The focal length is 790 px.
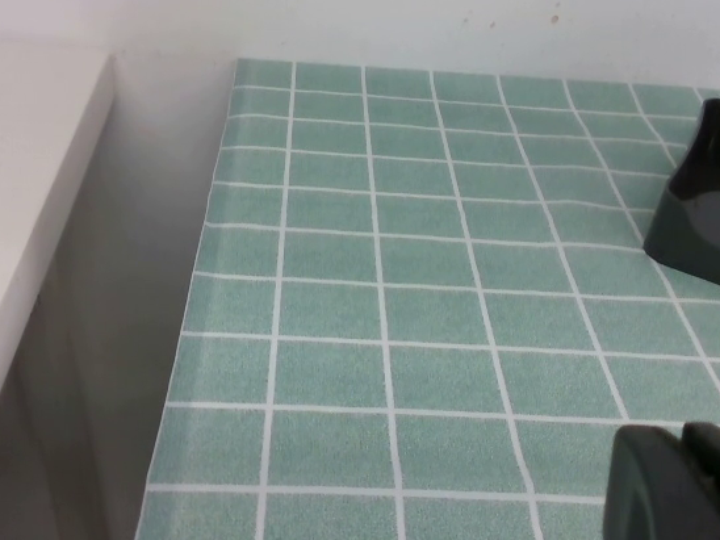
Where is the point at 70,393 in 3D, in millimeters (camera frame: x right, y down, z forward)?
(-273, 117, 753)

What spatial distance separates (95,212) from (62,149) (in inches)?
7.05

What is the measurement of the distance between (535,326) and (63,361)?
50.3 cm

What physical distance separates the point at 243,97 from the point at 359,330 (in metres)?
0.232

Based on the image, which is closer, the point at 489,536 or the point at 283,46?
the point at 489,536

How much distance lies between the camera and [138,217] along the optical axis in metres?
0.666

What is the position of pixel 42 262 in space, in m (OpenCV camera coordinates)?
(-0.174, -0.004, 0.441)

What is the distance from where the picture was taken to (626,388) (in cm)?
35.3

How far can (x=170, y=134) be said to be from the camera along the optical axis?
2.029 ft

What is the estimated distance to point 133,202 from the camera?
65.7 centimetres

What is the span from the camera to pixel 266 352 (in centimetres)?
34.8

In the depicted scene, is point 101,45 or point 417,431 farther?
point 101,45

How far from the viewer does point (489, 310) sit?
386mm

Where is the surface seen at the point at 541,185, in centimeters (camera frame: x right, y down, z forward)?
(11.0, -5.1, 47.9)

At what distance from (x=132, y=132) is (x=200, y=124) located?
0.054m

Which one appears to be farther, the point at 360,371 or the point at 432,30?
the point at 432,30

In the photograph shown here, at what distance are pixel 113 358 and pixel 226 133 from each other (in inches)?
13.99

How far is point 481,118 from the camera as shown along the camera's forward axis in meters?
0.538

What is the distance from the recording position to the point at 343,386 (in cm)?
33.7

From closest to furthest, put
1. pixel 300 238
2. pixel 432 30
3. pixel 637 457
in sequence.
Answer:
pixel 637 457
pixel 300 238
pixel 432 30

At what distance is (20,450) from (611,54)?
2.066ft

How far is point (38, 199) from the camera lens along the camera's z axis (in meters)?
0.449

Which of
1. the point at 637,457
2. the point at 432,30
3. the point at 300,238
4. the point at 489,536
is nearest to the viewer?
the point at 637,457
